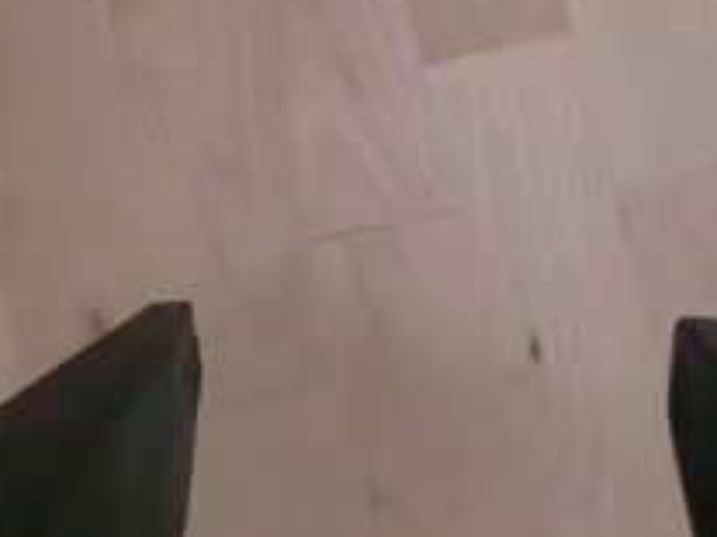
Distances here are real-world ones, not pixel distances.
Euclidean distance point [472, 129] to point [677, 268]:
7.4 cm
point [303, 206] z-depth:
34.3 cm
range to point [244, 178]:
34.3 cm
